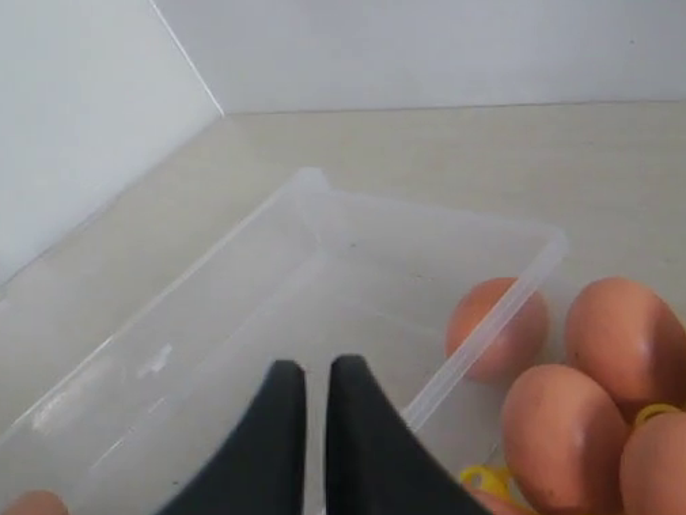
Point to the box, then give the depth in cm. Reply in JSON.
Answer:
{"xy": [428, 222], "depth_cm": 39.3}

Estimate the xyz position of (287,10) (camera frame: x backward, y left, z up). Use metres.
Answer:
(-0.717, 0.060, 0.269)

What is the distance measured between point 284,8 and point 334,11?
8.2 cm

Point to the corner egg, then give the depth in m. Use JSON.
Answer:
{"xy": [520, 345], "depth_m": 0.331}

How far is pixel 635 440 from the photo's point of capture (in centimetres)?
20.8

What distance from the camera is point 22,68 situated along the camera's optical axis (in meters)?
0.846

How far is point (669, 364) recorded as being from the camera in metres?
0.249

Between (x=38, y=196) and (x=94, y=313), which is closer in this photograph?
(x=94, y=313)

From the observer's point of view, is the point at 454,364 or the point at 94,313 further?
the point at 94,313

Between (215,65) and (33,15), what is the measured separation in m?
0.239

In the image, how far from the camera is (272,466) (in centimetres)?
8.3

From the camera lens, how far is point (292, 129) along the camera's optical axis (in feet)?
2.693

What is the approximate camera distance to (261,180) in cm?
73.6

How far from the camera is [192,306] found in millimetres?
494

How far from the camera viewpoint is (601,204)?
1.380ft

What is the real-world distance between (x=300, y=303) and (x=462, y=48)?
0.876 ft

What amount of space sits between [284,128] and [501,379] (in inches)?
22.56

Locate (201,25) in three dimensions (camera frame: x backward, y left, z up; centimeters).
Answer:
(-87.6, 18.8, 31.0)
